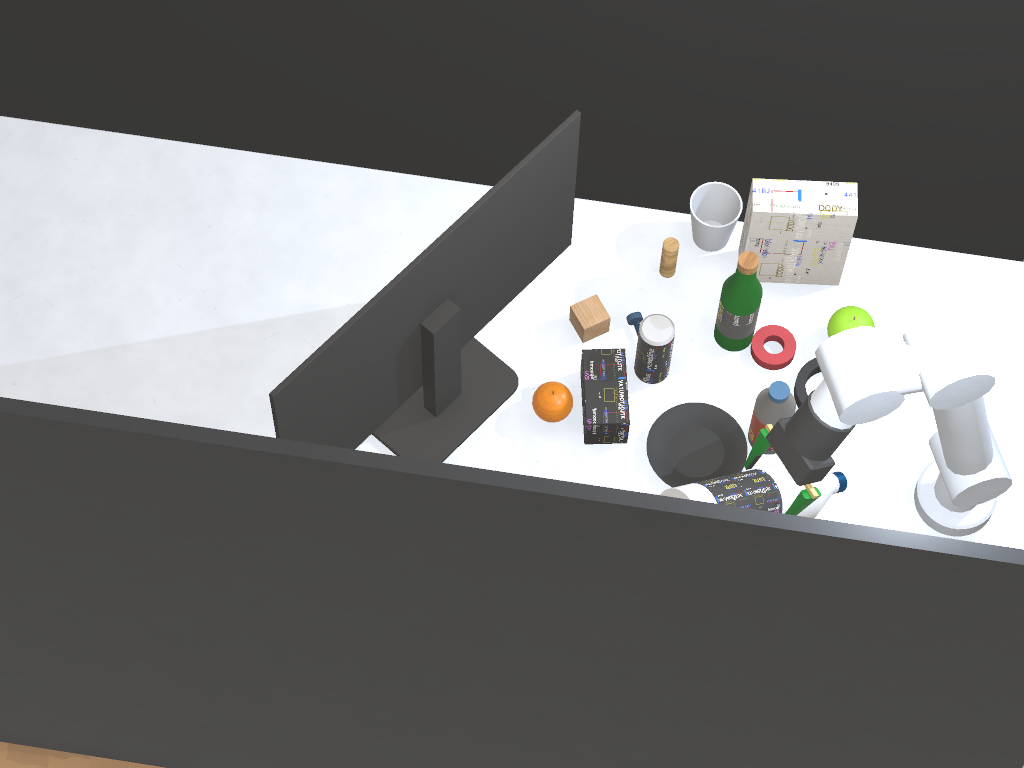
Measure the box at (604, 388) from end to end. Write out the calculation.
Physical size ≈ 13.9 cm
Opposite edges: (602, 349), (607, 443)
Size in the image = sqrt((607 - 602)^2 + (443 - 349)^2) = 94 px
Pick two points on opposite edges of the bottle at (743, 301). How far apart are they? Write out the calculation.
Physical size ≈ 5.8 cm
Opposite edges: (720, 297), (759, 305)
Size in the image = sqrt((759 - 720)^2 + (305 - 297)^2) = 40 px
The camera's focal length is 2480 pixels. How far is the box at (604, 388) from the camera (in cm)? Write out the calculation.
Depth = focal length * physical size / size in the image = 2480 * 13.9 / 94 = 366.7 cm
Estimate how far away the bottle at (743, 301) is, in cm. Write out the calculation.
Depth = focal length * physical size / size in the image = 2480 * 5.8 / 40 = 359.6 cm
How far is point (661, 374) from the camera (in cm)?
369.6
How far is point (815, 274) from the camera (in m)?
3.77
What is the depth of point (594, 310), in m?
3.73
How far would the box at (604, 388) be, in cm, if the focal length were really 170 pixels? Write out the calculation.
Depth = focal length * physical size / size in the image = 170 * 13.9 / 94 = 25.1 cm
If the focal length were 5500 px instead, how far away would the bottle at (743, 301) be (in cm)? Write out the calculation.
Depth = focal length * physical size / size in the image = 5500 * 5.8 / 40 = 797.5 cm
